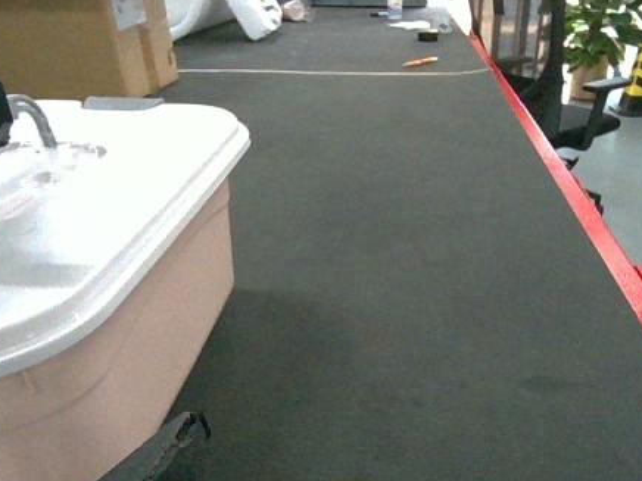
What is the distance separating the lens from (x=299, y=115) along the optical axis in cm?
113.4

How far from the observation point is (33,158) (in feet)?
1.380

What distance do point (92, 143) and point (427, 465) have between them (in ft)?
1.060

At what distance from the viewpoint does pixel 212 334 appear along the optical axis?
50.3 cm

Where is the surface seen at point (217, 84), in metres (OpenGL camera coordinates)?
(-0.228, 0.346, -1.390)

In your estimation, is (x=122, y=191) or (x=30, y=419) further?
(x=122, y=191)

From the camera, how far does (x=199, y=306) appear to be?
44.5cm

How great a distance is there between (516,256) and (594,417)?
0.822 feet

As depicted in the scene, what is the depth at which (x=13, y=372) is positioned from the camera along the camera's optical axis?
255 mm

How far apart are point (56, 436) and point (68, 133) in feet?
0.839

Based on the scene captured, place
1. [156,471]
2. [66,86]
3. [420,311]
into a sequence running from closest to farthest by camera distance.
[156,471], [420,311], [66,86]

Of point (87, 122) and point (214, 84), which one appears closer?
point (87, 122)

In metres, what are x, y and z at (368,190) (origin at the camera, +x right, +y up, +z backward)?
(0.064, 0.066, -0.799)

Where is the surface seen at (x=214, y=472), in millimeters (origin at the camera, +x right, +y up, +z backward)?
(-67, -146, -368)

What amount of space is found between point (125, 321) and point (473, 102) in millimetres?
1016

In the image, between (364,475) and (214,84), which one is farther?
(214,84)

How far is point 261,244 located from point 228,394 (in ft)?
0.819

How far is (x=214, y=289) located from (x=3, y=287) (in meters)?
0.218

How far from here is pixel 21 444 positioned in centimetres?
27.9

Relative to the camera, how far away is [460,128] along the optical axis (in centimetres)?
103.7

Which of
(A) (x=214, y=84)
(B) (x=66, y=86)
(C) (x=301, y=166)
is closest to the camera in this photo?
(C) (x=301, y=166)

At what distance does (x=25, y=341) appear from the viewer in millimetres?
249

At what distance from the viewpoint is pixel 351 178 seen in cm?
84.2
